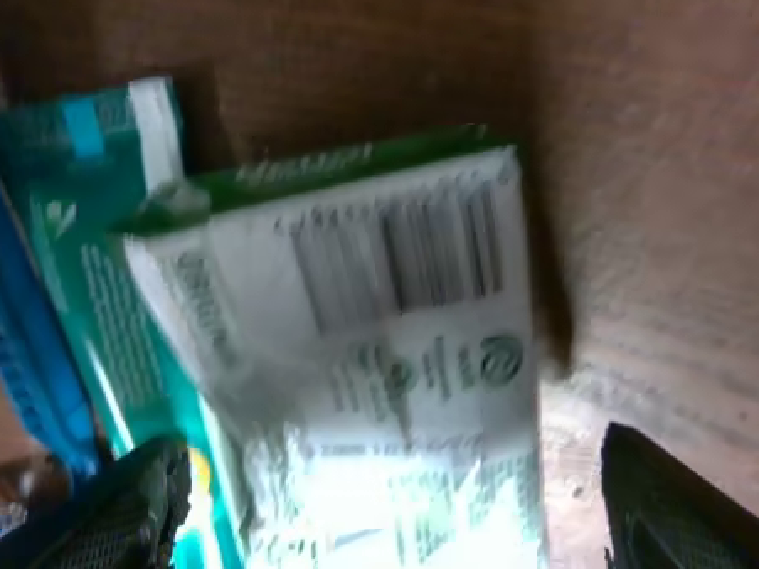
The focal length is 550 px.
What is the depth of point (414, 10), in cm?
8.8
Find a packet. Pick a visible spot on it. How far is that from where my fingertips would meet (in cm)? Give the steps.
Where the fingertips would meet: pixel (369, 464), depth ≈ 9.5 cm
Packet: pixel (329, 265), depth ≈ 7.0 cm
Ahead = object depth - fingertip depth = 7.0 - 9.5 = -2.5 cm
Right of the fingertips ≈ -0.5 cm
Down from the fingertips ≈ -3.5 cm
Total distance = √(ahead² + right² + down²) = √((-2.5)² + (-0.5)² + (-3.5)²) = 4.3 cm
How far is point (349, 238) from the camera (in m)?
0.07
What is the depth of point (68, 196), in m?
0.09
